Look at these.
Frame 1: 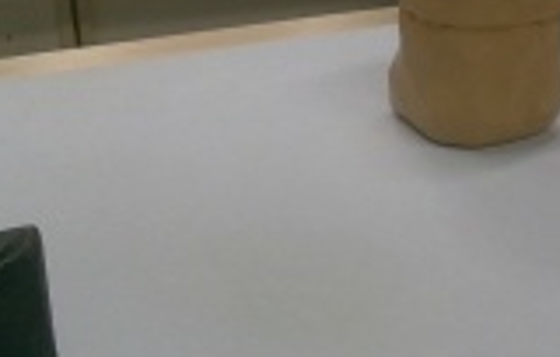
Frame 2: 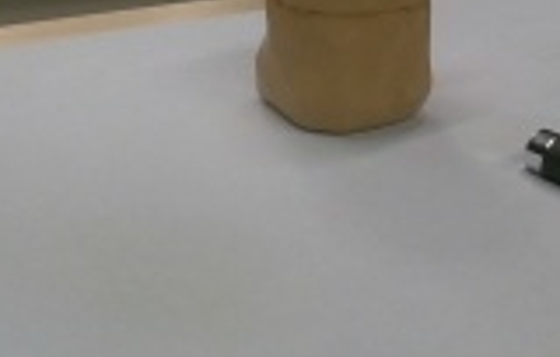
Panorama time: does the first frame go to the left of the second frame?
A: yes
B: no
A
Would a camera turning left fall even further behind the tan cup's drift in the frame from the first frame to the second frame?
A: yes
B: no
B
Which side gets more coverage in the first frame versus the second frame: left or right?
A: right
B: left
B
